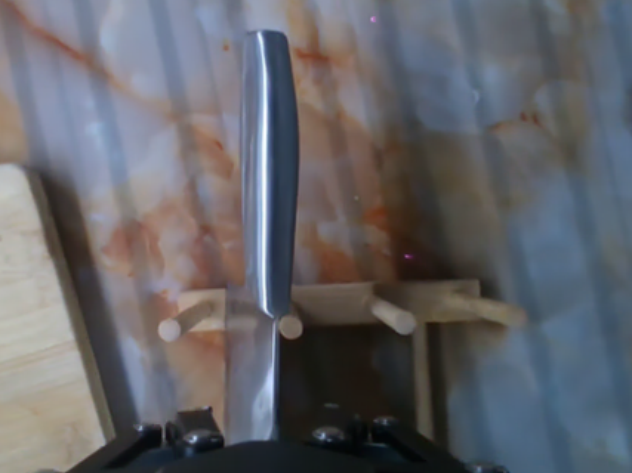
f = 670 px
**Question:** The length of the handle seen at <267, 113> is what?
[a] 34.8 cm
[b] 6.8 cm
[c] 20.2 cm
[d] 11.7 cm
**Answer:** [d] 11.7 cm

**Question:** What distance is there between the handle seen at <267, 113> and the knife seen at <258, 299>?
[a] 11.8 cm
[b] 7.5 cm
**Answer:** [b] 7.5 cm

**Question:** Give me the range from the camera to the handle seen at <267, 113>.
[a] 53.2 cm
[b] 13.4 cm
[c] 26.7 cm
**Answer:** [c] 26.7 cm

